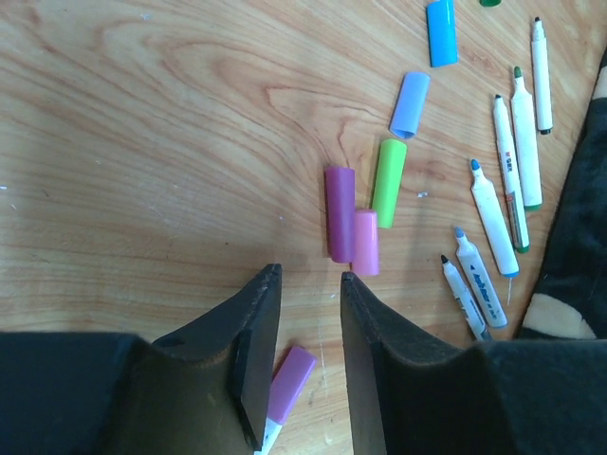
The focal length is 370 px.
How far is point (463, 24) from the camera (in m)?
0.210
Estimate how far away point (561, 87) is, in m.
0.312
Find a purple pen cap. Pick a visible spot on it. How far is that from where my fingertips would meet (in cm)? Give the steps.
Where the fingertips would meet: pixel (307, 277), depth ≈ 14.9 cm
Purple pen cap: pixel (294, 373), depth ≈ 15.6 cm
Forward = object depth − fingertip depth = 15.6 − 14.9 = 0.7 cm
Right of the fingertips ≈ -0.6 cm
Down from the fingertips ≈ 4.2 cm
Straight-line distance = √(forward² + right² + down²) = √(0.7² + (-0.6)² + 4.2²) = 4.3 cm
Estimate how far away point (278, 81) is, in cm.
14.1
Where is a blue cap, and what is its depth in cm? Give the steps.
Location: (439, 30)
Edge pixels: (429, 34), (455, 32)
Span in pixels = √((455 − 429)² + (34 − 32)²) = 26 px
Real span ≈ 1.3 cm
Distance from the camera = focal length × real span ÷ span in pixels = 370 × 1.3 ÷ 26 = 18.5 cm
